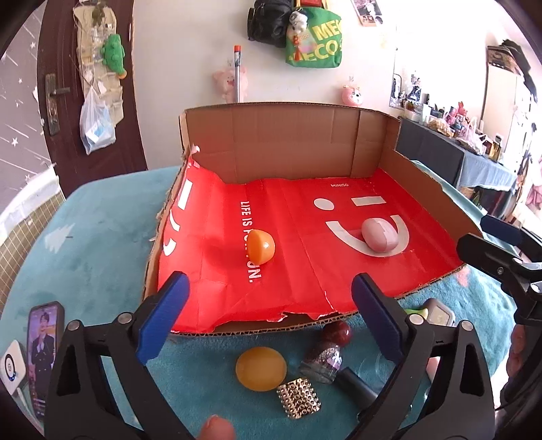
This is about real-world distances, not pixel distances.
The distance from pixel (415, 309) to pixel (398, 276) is 46 millimeters.
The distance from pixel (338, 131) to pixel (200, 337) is 348 millimeters.
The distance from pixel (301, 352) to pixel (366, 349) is 60 millimeters.
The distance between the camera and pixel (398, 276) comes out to 202 millimeters.
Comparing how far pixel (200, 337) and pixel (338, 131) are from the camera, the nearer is pixel (200, 337).
